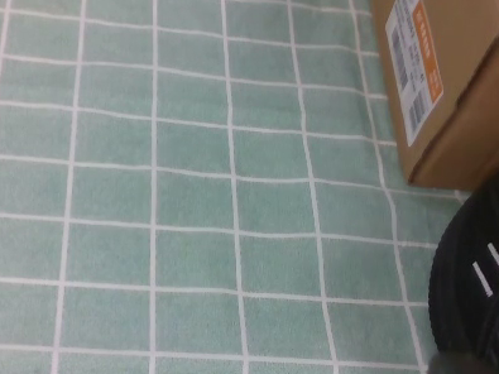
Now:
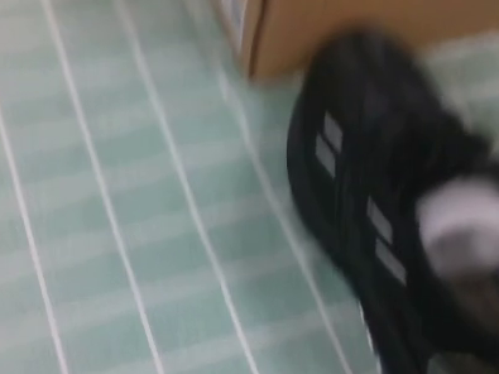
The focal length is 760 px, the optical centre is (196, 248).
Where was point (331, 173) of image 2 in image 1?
[486, 292]
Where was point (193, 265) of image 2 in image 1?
[311, 346]
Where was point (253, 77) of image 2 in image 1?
[415, 176]
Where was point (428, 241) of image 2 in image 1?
out of view
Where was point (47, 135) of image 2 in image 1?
[196, 174]
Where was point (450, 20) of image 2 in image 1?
out of view
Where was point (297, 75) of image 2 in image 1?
[459, 183]
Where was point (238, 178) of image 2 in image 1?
[376, 270]
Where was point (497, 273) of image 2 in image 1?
out of view
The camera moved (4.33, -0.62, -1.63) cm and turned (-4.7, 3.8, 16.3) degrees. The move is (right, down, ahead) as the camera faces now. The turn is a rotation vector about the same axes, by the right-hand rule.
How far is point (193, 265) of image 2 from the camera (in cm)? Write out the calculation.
Match in image 1: (311, 346)
Lens distortion: small
Corrected for the turn = (311, 346) rotated by (4.7, -3.8, -16.3) degrees = (274, 255)
Shift in x = 274 - 193 = 81 px
Pixels from centre = 274 - 196 = 78 px
Depth = (focal length * move right - pixels from centre * move ahead) / shift = (760 * 4.33 - 78 * (-1.63)) / 81 = (3290.8 - (-127.14)) / 81 = 3417.94 / 81 = 42.2 cm
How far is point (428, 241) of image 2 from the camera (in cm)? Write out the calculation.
Match in image 1: out of view, so can't triangulate
Estimated depth ~ 36.2 cm
